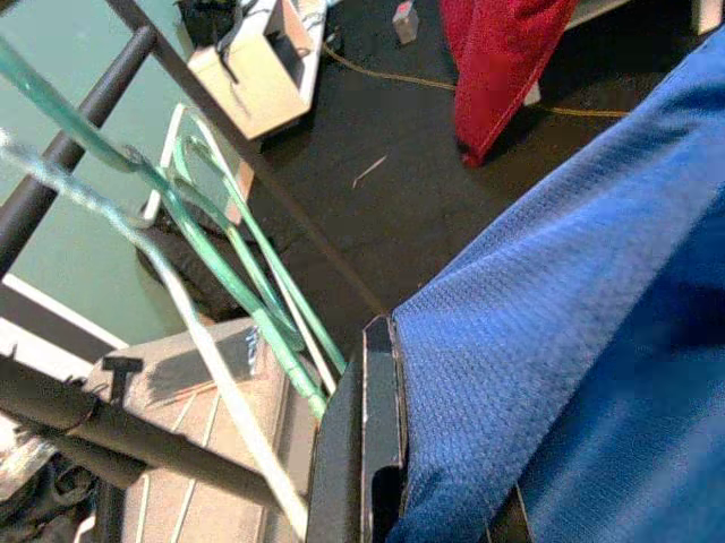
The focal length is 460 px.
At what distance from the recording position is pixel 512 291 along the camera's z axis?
7.7 cm

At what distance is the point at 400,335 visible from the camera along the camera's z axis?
0.281 feet

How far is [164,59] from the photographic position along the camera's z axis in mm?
564

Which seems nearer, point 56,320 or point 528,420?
point 528,420

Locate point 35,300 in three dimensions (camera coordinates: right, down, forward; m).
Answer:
(-0.632, 0.065, 0.874)

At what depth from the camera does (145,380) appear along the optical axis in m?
0.806

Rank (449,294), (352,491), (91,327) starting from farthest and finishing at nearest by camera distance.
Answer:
(91,327), (449,294), (352,491)

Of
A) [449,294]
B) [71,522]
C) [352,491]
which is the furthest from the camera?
[71,522]

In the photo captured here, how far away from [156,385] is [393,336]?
82.0cm

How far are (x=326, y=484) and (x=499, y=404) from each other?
27mm

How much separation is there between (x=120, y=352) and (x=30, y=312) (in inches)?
7.25

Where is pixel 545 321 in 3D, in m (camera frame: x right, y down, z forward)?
(0.027, 0.008, 0.069)

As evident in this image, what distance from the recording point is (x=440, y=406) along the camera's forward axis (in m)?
0.068

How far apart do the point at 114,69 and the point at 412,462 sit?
57.1 cm

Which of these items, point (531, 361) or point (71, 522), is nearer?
point (531, 361)

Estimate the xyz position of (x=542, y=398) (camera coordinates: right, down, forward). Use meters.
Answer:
(0.024, 0.018, 0.063)

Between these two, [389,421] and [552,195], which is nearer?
[389,421]

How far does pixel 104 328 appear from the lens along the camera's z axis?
3.137 feet

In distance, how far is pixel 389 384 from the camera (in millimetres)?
73

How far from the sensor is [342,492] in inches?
2.45

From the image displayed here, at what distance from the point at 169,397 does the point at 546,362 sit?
0.815m

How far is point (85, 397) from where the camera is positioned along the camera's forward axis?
0.657ft
